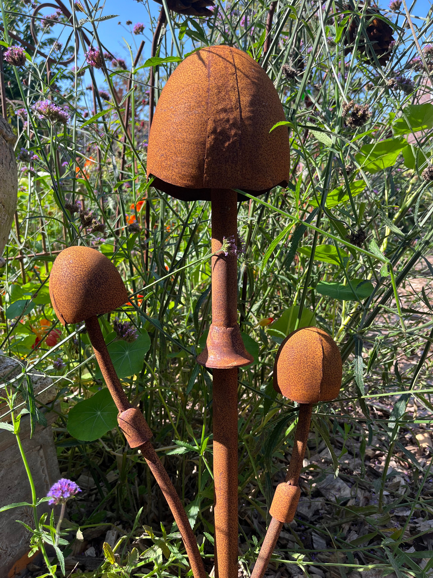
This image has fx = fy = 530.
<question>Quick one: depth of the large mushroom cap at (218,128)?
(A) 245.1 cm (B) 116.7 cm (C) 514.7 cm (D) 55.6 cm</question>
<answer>D</answer>
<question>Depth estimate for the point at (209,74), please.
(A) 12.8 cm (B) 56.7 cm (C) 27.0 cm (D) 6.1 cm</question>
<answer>B</answer>
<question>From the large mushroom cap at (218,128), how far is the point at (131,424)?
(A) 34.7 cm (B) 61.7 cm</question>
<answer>A</answer>
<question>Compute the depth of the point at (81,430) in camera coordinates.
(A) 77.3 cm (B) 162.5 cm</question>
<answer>A</answer>
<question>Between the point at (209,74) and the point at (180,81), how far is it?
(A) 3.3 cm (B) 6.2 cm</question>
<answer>A</answer>
